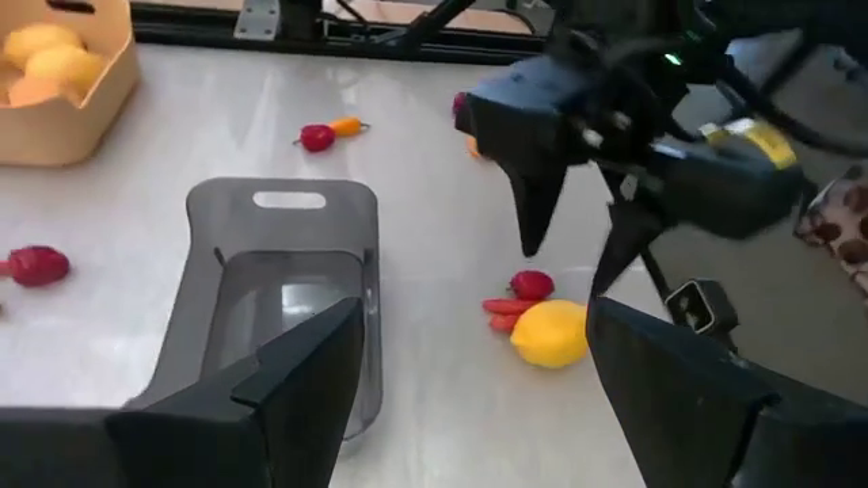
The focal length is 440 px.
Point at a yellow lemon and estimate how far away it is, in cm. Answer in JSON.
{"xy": [64, 65], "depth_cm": 44.0}
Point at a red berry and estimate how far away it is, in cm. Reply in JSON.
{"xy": [318, 134], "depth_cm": 46.6}
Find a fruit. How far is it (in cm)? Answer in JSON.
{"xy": [532, 283], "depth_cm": 38.2}
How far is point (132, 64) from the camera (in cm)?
47.9
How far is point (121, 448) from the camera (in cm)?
3.6
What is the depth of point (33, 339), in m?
0.32
